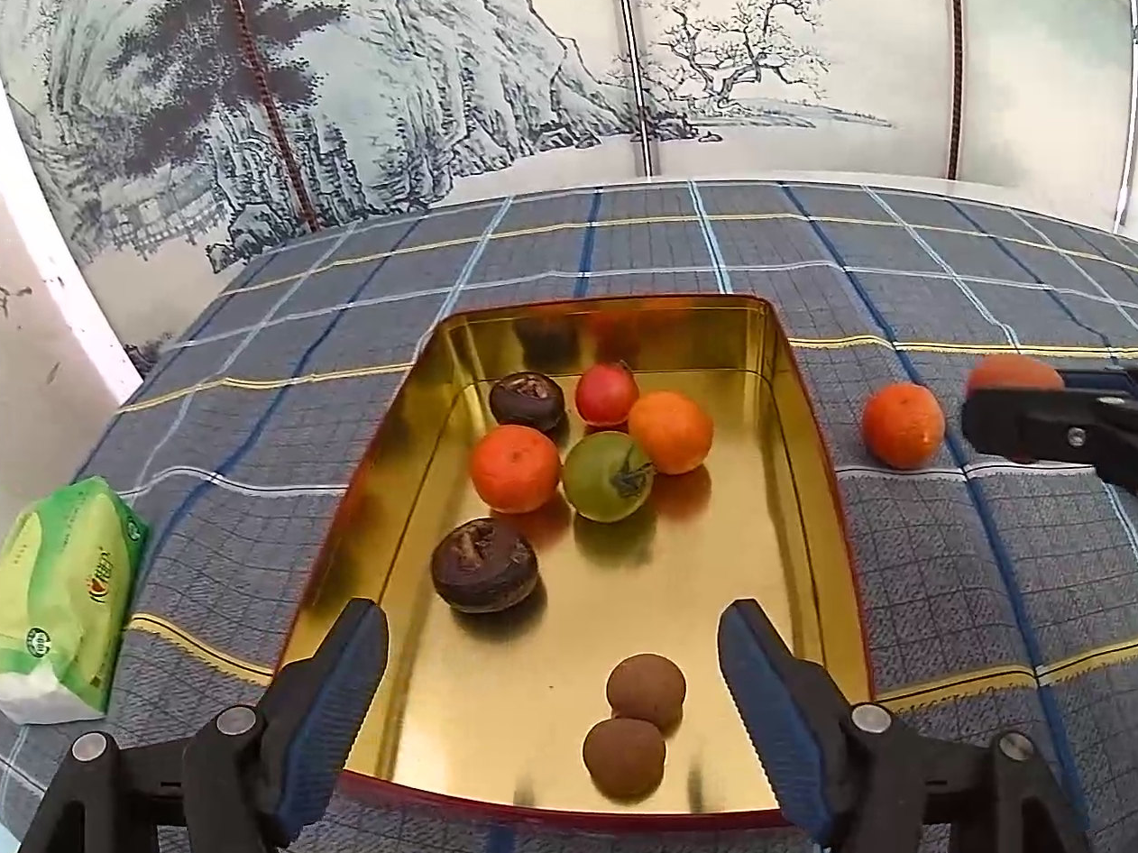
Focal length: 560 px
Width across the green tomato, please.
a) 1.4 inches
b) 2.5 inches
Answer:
a
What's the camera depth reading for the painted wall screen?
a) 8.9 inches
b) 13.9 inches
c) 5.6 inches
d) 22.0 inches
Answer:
d
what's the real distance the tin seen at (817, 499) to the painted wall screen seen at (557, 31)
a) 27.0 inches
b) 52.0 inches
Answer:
a
